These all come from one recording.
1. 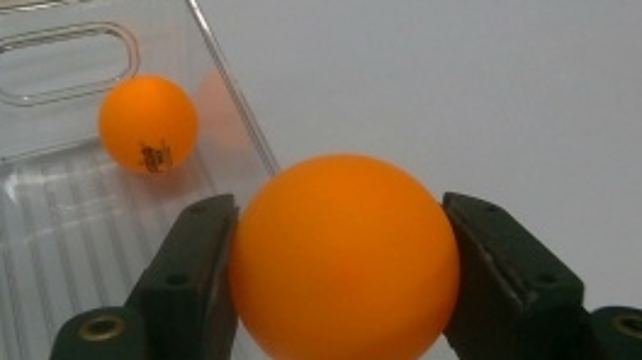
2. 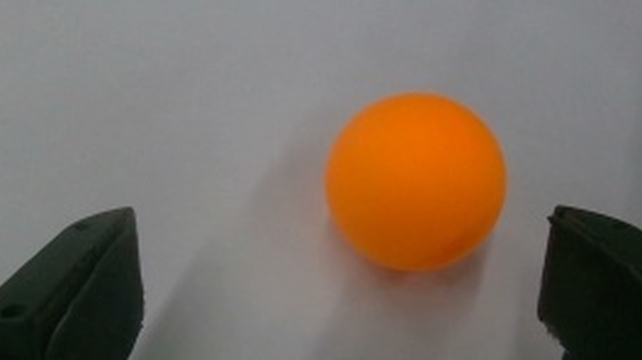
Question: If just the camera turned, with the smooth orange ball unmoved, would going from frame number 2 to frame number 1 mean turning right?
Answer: yes

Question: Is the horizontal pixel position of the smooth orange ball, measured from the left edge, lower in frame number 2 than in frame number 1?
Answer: no

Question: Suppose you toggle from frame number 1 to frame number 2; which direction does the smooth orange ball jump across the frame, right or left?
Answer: right

